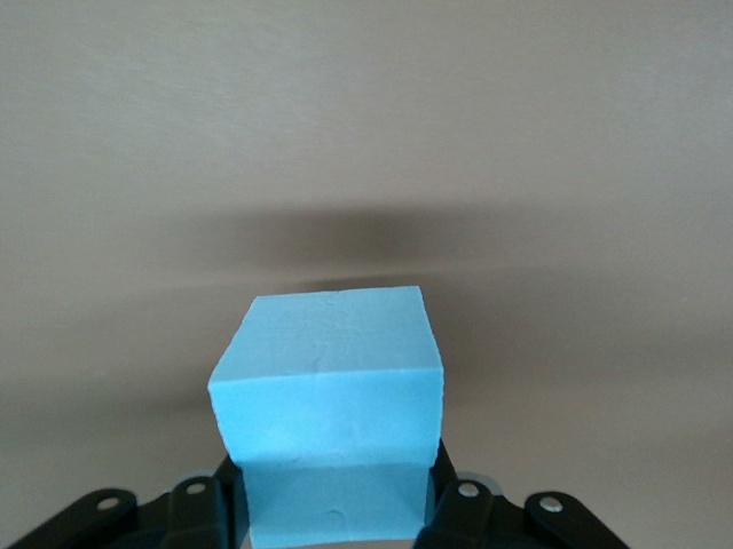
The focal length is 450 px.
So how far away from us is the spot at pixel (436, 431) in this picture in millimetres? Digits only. 127
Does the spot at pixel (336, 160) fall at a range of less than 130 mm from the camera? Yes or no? no
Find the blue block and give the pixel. (326, 400)
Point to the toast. not in the image
